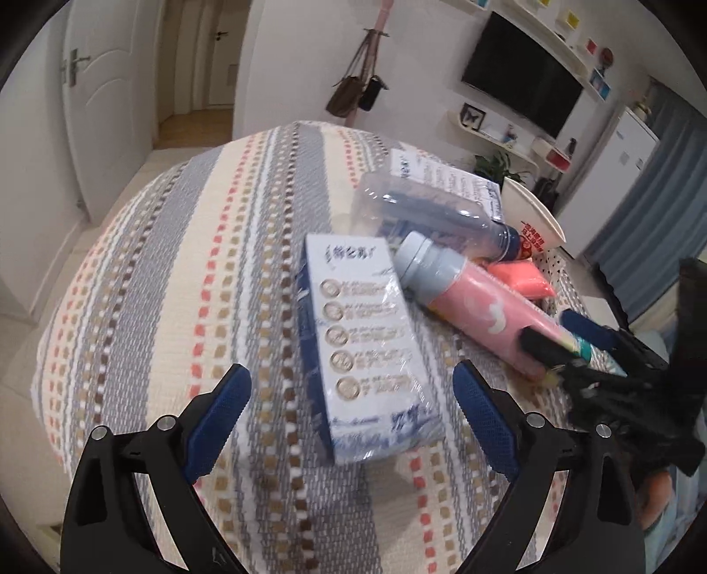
farther item, the striped tablecloth near (177, 287) vs pixel (166, 164): pixel (166, 164)
real distance pixel (164, 293) to the blue-and-white milk carton near (367, 344) (inches): 5
camera depth of the blue-and-white milk carton near (367, 344) (inches): 5
est. distance the striped tablecloth near (177, 287) to pixel (166, 164) (inches): 79
direct distance pixel (184, 391)–pixel (316, 394) (inches): 3
true distance pixel (530, 94) to pixel (311, 110) (inches): 62
deeper object, pixel (316, 394) vs pixel (164, 293): pixel (164, 293)
pixel (530, 94) to pixel (531, 439) depth separation (inches): 47
